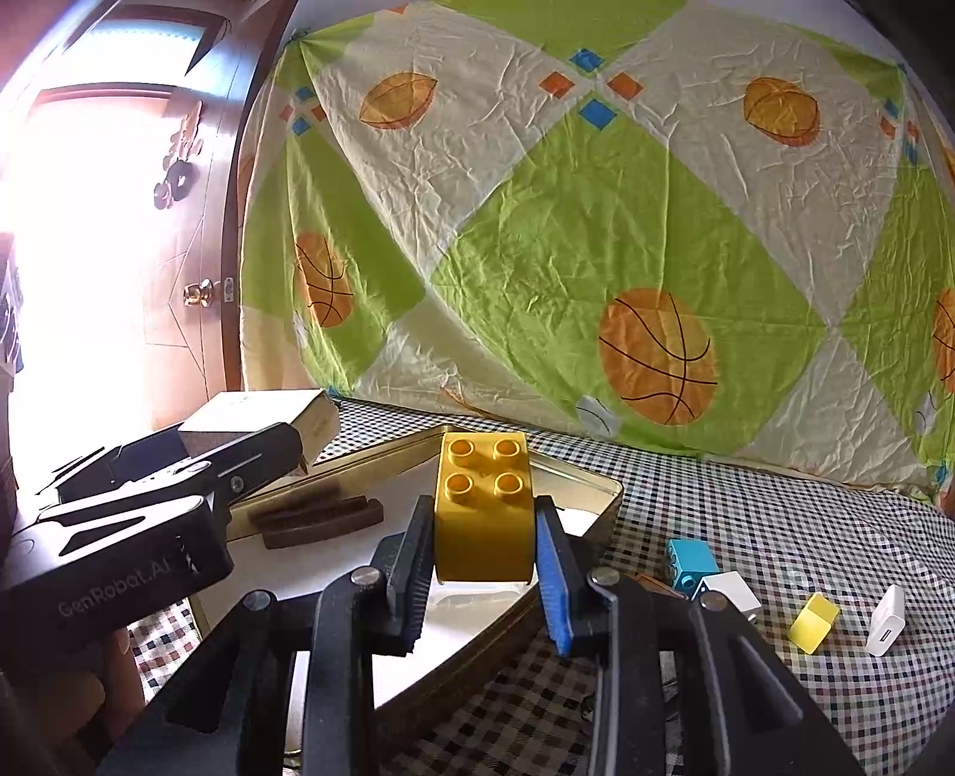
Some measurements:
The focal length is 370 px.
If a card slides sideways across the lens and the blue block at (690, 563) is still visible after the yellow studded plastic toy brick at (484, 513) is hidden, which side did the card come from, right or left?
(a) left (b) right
(a)
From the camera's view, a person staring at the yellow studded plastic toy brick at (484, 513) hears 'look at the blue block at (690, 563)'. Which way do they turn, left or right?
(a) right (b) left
(a)
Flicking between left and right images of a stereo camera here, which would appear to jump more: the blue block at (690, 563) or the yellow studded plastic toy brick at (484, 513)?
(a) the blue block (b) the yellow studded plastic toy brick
(b)
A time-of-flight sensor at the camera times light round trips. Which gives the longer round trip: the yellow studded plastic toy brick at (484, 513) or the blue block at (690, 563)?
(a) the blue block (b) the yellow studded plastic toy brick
(a)
